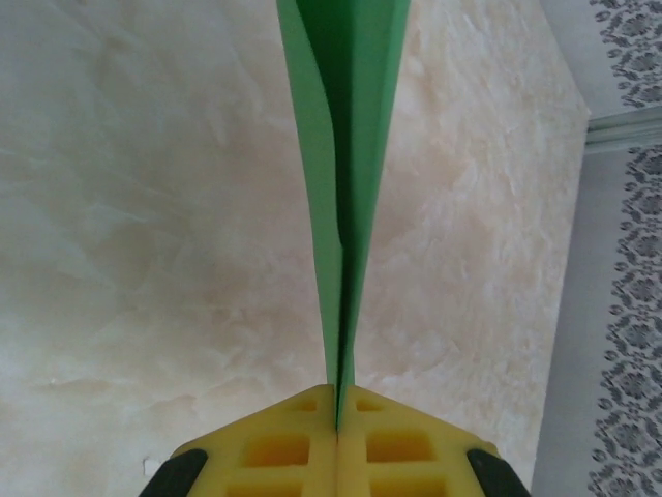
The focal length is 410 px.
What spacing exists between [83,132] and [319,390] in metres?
0.130

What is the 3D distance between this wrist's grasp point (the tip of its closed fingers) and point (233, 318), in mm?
108

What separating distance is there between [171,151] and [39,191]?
5.0 cm

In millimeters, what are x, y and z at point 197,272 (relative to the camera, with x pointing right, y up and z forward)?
(-59, -9, 178)

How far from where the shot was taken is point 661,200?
532 millimetres

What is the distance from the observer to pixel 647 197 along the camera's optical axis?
544 millimetres

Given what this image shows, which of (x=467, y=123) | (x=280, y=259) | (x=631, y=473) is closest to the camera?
(x=280, y=259)

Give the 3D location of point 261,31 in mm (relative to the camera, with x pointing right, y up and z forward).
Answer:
(-34, 109, 198)

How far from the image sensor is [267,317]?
0.668 feet

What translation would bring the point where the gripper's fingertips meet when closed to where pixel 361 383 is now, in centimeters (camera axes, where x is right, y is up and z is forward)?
(1.8, -4.6, 15.9)

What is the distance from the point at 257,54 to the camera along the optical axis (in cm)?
19.7

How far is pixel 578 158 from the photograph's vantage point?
53.9 centimetres

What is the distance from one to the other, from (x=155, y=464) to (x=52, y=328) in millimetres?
71

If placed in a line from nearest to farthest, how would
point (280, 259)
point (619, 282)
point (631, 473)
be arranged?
point (280, 259), point (631, 473), point (619, 282)

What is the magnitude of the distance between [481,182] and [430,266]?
10.5cm

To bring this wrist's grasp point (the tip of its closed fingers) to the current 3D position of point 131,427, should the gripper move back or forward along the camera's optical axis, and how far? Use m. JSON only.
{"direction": "forward", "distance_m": 0.067}

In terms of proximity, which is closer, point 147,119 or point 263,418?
point 263,418

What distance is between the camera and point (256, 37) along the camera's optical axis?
7.73 inches

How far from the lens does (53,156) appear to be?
0.141m

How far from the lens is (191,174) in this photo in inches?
6.93

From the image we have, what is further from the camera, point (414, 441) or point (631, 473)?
point (631, 473)

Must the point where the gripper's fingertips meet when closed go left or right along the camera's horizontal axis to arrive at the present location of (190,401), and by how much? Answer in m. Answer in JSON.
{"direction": "left", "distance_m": 0.062}

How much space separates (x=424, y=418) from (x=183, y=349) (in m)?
0.130

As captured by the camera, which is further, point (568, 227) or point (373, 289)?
point (568, 227)

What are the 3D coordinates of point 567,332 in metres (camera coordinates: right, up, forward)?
(0.310, -0.105, 0.529)

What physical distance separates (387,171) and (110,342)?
186mm

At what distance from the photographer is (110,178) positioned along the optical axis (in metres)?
0.154
